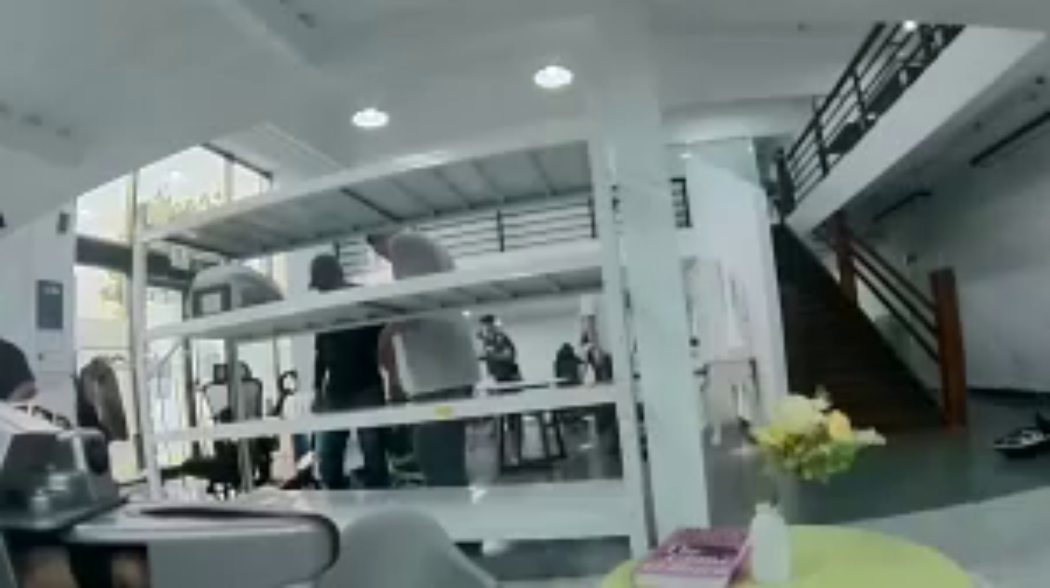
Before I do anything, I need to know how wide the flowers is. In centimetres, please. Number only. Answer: 14.2
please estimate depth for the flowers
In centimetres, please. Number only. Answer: 77.9
